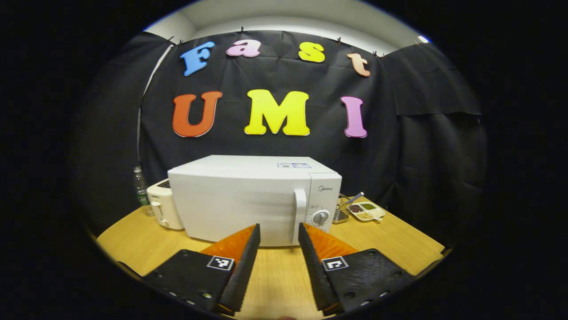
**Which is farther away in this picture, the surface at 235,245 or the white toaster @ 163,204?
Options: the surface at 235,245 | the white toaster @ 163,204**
the white toaster @ 163,204

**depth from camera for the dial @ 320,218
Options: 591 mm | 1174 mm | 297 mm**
297 mm

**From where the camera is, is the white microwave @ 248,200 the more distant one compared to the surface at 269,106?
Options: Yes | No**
No

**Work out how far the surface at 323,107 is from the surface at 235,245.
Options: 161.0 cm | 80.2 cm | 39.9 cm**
80.2 cm

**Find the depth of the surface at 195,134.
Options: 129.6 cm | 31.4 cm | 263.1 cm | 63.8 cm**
63.8 cm

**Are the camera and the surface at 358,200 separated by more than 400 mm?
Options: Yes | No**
Yes

